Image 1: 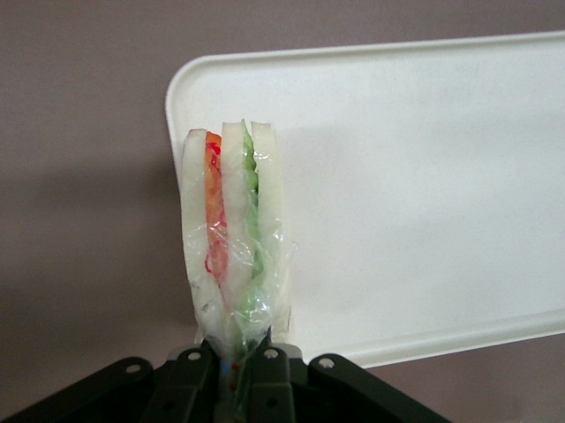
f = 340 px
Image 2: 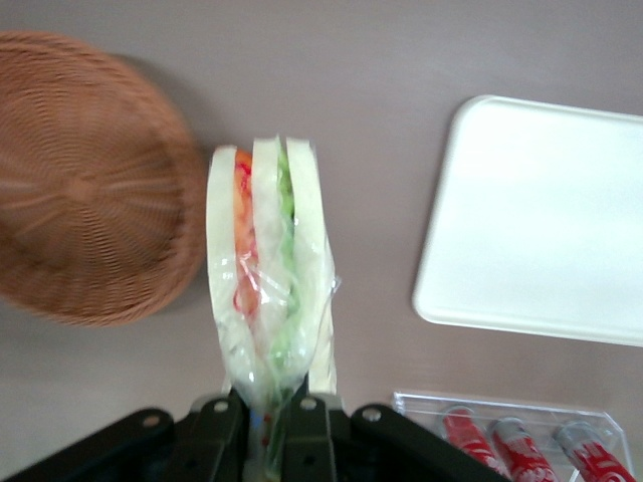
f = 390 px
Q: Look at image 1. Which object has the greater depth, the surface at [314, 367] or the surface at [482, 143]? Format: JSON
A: {"answer": "surface at [482, 143]"}
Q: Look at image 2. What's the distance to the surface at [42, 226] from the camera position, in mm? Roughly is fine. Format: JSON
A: {"answer_mm": 433}
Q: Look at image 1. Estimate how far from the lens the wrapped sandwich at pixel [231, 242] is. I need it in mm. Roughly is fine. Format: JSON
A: {"answer_mm": 124}
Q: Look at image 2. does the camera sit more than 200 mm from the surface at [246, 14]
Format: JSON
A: {"answer": true}
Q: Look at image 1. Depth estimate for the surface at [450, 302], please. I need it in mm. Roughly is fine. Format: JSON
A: {"answer_mm": 314}
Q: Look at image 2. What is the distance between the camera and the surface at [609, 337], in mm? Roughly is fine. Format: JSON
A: {"answer_mm": 499}
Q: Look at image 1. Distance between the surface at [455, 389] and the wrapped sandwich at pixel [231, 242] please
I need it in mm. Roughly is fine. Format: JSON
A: {"answer_mm": 336}
